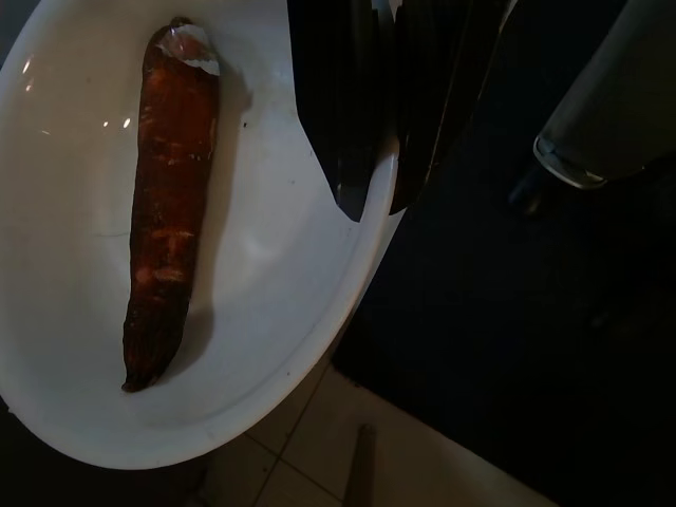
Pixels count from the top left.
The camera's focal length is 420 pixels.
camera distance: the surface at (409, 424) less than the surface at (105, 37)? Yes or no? No.
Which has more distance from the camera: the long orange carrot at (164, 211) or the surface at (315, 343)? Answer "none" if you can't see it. It's the long orange carrot at (164, 211).
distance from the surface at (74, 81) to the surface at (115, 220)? About 5.3 cm, straight-line.
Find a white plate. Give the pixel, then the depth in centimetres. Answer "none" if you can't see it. (74, 255), 15.3 cm
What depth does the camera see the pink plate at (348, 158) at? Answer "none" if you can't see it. none
